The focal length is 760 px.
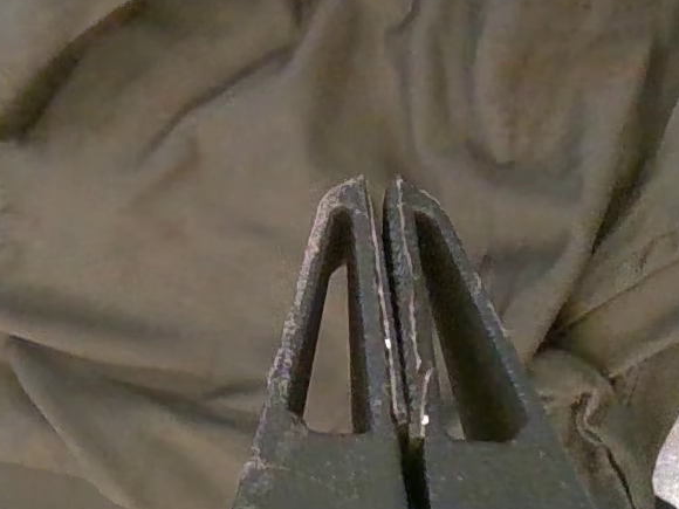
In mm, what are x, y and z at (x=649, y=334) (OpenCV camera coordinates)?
(77, 20, 192)

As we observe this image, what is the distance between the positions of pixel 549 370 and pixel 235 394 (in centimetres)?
9.3

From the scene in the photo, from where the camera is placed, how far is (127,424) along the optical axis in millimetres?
234

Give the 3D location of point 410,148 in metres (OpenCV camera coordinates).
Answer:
(0.018, -0.028, 0.197)

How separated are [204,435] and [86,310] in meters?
0.055

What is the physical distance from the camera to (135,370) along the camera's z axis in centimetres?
24.0

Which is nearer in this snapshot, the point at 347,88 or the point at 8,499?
the point at 347,88

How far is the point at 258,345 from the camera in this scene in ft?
0.739

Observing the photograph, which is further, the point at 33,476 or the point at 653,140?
the point at 33,476

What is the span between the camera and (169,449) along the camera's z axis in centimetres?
23.1

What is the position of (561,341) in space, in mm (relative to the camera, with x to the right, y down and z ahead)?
(56, 22, 195)

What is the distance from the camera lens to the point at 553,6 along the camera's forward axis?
0.598ft

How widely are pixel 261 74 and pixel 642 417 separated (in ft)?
0.452

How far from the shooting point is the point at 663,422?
0.203m

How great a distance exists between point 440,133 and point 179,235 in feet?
0.268

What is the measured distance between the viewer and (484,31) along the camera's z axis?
0.616 feet

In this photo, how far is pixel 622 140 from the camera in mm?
186

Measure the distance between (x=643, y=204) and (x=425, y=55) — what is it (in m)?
0.067

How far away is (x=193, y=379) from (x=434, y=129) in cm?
10.6

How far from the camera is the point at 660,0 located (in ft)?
0.594
